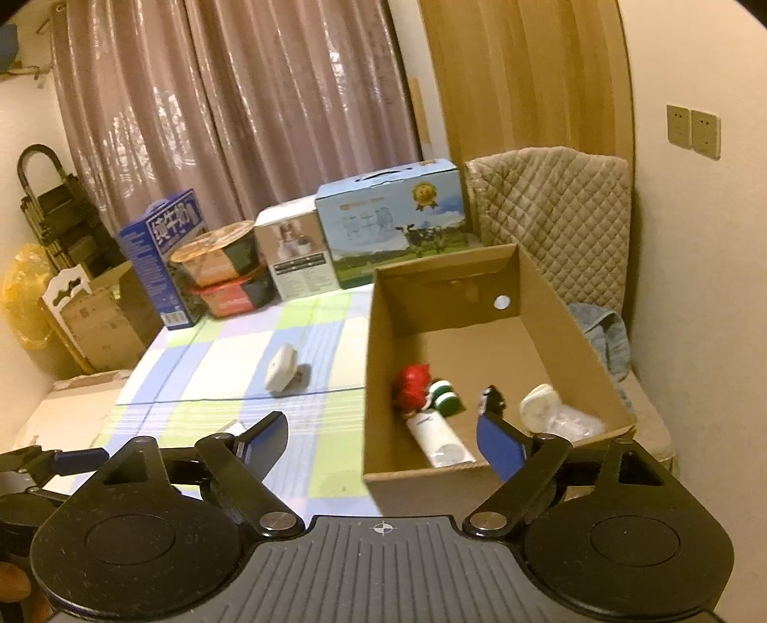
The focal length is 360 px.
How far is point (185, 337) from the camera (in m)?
0.730
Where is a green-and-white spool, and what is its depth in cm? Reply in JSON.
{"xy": [445, 396], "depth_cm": 42.1}
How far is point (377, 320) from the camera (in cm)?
44.1
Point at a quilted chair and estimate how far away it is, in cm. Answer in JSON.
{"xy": [552, 216], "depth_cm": 72.8}
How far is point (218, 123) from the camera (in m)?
1.281
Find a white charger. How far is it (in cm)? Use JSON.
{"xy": [282, 369], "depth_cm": 50.0}
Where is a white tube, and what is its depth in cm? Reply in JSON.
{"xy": [439, 439], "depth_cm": 38.8}
